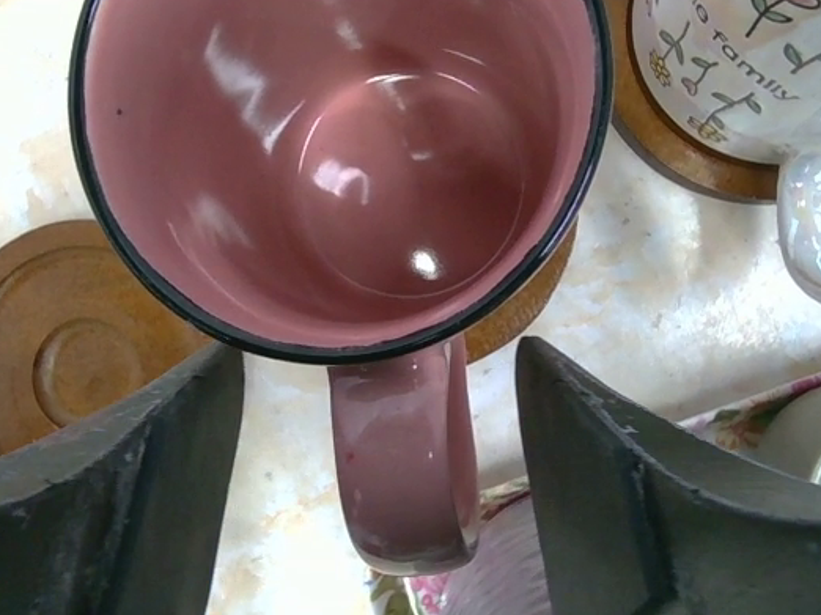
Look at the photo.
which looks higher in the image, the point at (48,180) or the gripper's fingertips the point at (48,180)
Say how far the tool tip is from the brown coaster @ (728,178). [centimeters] 12.9 cm
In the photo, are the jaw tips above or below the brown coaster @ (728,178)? below
